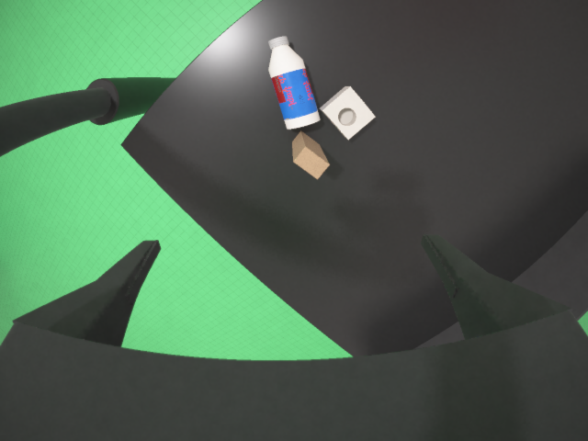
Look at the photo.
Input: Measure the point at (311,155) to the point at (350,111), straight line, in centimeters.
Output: 14.6
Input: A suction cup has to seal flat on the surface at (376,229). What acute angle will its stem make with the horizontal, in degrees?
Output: 90
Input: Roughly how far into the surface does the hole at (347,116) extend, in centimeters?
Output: 2.5
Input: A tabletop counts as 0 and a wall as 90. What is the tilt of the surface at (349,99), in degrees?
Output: 0
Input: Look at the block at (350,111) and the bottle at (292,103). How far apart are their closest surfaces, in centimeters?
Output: 0.5
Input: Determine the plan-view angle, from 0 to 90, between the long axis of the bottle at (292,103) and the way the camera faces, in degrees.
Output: 14
